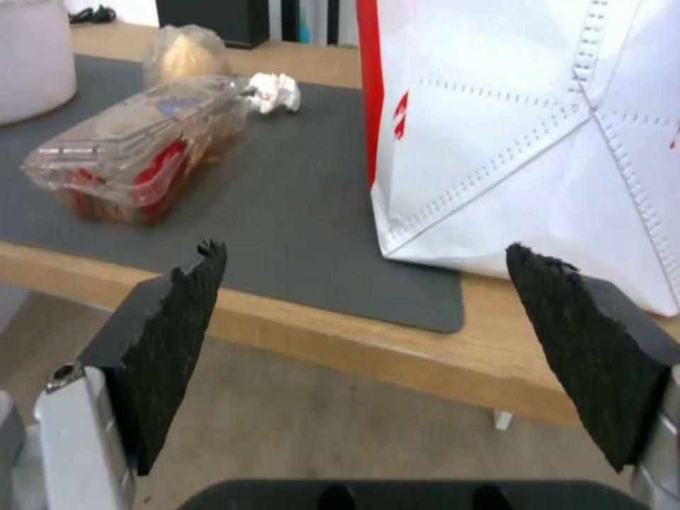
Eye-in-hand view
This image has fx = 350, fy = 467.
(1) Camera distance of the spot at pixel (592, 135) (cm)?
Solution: 18.4 centimetres
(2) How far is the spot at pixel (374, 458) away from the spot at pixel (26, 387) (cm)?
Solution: 104.8 centimetres
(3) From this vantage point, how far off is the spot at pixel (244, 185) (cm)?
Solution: 32.8 centimetres
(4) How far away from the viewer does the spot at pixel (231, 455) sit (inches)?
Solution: 35.0 inches
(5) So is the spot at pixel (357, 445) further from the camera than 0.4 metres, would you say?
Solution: yes
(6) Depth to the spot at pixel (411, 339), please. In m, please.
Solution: 0.210 metres
